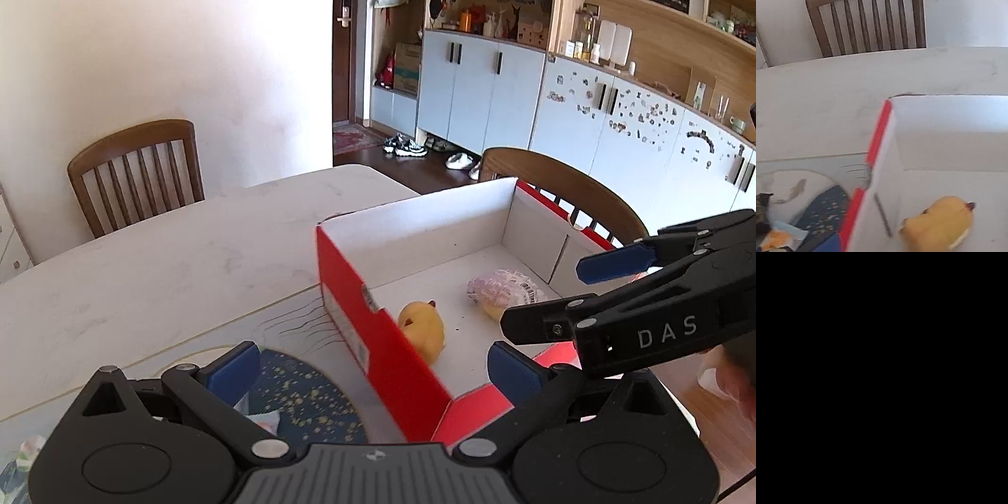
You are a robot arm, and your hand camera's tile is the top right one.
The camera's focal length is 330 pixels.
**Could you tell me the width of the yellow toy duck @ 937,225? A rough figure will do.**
That'd be about 5 cm.

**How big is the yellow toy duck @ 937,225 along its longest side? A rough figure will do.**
Estimated 8 cm.

